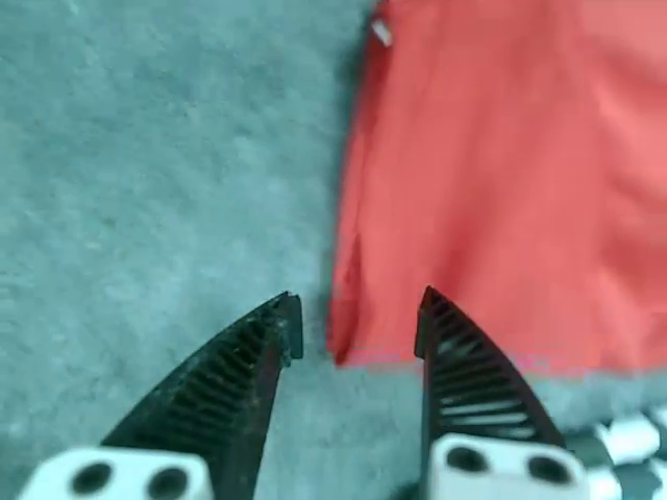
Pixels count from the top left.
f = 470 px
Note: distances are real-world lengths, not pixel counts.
Input: I'm wondering how far the spot at (483, 384) is from the spot at (302, 44). Answer in a sentence.
Output: The spot at (483, 384) lies at a distance from the spot at (302, 44) of about 10.2 centimeters.
Input: Give me the depth of the spot at (483, 384). Answer in a sentence.
Output: The camera is separated from the spot at (483, 384) by 9.2 centimeters.
Input: What's the distance to the spot at (356, 163) from the camera position? Tell me briefly.
Output: The depth of the spot at (356, 163) is 14.8 centimeters.
Input: If I'm looking through this camera, how far away is the spot at (302, 44)? Answer in a sentence.
Output: Relative to the camera, the spot at (302, 44) sits at a depth of 13.6 centimeters.
